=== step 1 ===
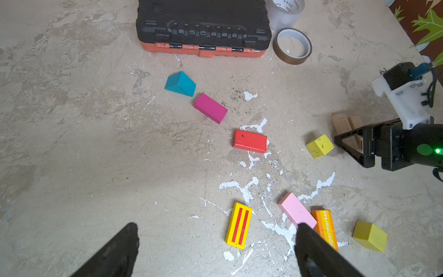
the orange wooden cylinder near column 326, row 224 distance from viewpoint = 30.3 centimeters
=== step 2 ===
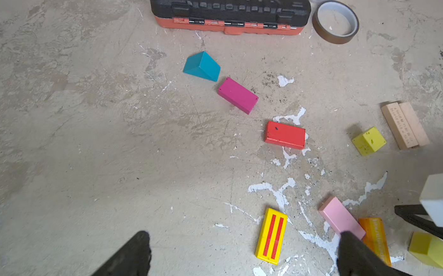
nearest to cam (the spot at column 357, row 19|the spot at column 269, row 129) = the spot at column 269, row 129
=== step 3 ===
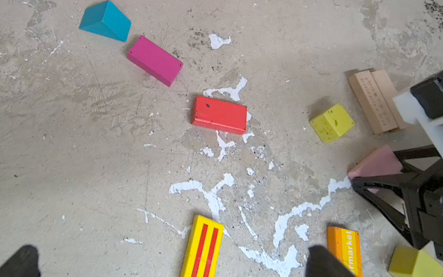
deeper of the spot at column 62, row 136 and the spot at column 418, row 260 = the spot at column 418, row 260
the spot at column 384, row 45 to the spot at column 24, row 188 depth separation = 19.7 centimeters
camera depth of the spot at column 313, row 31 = 44.0 centimeters
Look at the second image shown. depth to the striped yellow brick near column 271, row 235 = 27.9 centimeters
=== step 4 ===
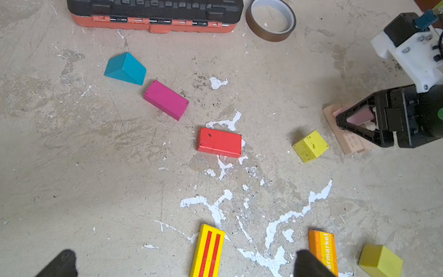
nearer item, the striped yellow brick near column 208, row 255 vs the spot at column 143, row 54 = the striped yellow brick near column 208, row 255
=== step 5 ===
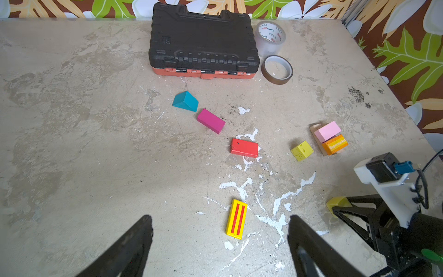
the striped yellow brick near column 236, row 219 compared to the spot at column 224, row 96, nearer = the striped yellow brick near column 236, row 219
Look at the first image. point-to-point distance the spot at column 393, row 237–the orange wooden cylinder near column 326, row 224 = 14.1 centimeters
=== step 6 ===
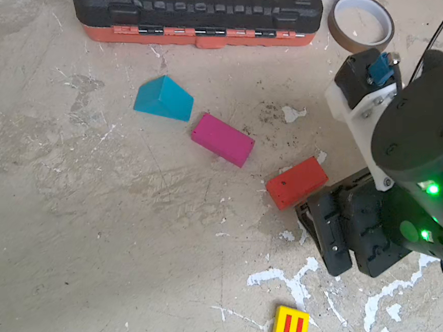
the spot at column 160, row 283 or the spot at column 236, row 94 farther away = the spot at column 236, row 94
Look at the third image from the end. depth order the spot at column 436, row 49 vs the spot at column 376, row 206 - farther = the spot at column 376, row 206
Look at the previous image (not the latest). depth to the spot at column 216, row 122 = 35.2 centimeters
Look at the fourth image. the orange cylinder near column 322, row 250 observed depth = 34.4 centimeters
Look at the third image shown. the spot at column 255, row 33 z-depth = 40.9 centimeters
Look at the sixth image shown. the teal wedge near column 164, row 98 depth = 36.5 centimeters
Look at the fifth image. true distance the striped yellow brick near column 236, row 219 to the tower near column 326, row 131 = 28.9 centimeters
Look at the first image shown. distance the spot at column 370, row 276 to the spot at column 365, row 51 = 48.3 centimeters
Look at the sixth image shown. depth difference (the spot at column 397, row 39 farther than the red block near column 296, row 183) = 11.3 centimeters
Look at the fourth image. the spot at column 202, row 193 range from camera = 33.2 centimeters
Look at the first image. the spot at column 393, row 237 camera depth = 33.1 centimeters
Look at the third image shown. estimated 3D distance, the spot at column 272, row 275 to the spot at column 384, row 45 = 34.2 centimeters
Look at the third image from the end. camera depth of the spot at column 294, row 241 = 35.2 centimeters
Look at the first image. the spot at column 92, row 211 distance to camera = 26.2 centimeters
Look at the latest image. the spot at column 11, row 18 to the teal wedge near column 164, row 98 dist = 19.7 centimeters
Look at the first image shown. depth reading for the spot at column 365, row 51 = 47.6 centimeters
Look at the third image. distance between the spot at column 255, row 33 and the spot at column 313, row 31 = 8.8 centimeters
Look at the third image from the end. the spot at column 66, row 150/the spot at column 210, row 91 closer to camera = the spot at column 66, row 150
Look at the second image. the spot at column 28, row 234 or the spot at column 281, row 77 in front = the spot at column 28, row 234
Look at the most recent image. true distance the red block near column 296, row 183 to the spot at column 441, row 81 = 21.1 centimeters
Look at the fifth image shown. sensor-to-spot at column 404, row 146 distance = 44.0 centimeters
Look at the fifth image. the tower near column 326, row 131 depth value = 37.6 centimeters
